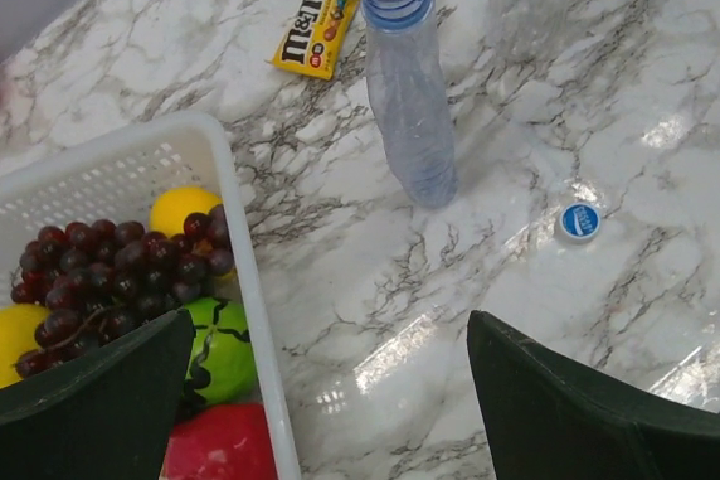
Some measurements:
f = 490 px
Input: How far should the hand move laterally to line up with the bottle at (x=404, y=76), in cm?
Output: 3.5cm right
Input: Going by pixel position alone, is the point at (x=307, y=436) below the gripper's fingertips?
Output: yes
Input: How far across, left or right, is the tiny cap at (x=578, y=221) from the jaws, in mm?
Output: 177mm right
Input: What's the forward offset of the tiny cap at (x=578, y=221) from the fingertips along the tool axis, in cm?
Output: 17.3cm
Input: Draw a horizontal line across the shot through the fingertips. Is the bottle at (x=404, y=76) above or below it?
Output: above
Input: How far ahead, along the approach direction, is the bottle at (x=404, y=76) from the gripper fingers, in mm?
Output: 152mm
